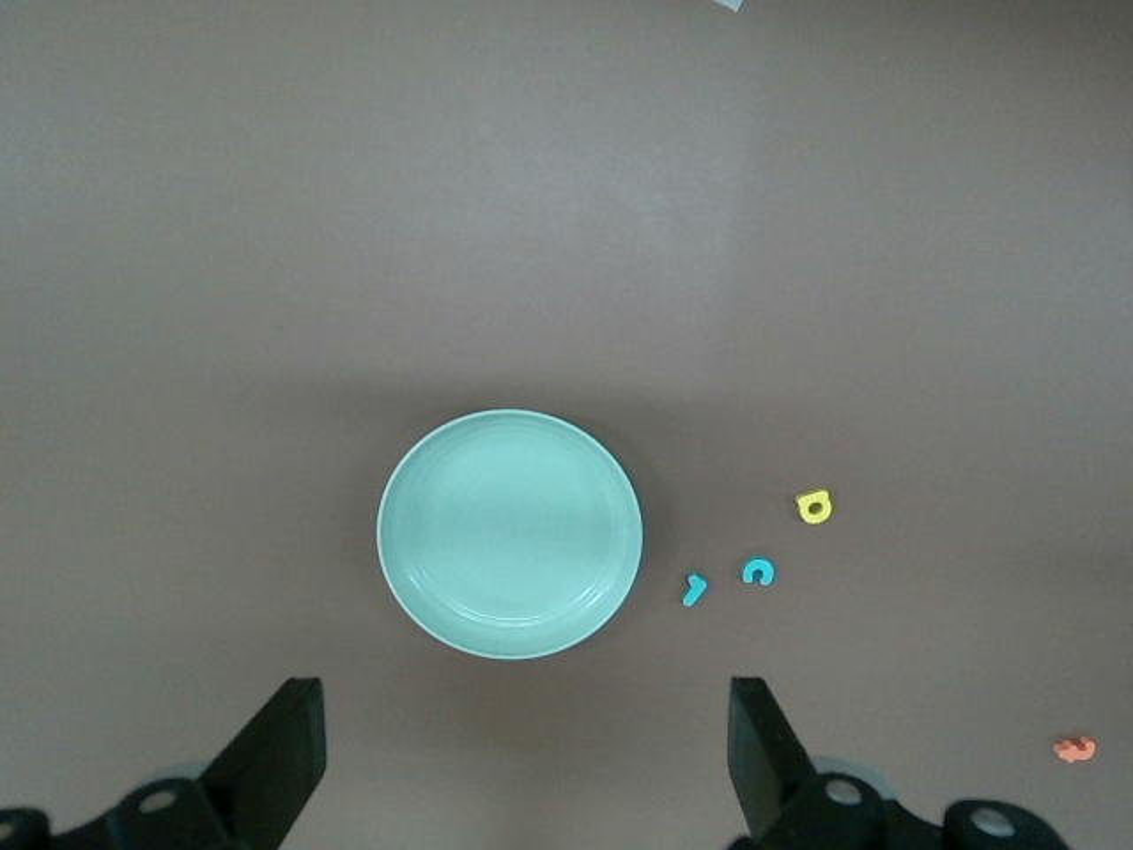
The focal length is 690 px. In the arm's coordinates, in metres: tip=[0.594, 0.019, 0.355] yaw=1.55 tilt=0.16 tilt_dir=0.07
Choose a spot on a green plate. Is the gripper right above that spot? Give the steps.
Green plate: at (512, 530)
Going straight down, the gripper lands at: (550, 398)
Gap right in the image ≈ -0.033 m
Gap up in the image ≈ -0.102 m
Image right, in the arm's axes = (cos(yaw), sin(yaw)) = (cos(1.55), sin(1.55)) = (0.021, 1.000)
Image up, in the arm's axes = (-sin(yaw), cos(yaw)) = (-1.000, 0.021)
Move = gap right * image right + gap up * image up = -0.033 * (0.021, 1.000) + (-0.102) * (-1.000, 0.021) = (0.101, -0.035) m
Goal = tip + move = (0.594, 0.019) + (0.101, -0.035) = (0.695, -0.016) m
Length of the move = sqrt(0.101^2 + (-0.035)^2) = 0.107 m
Lined up (within 0.02 m)? 0.107 >= 0.02, so no
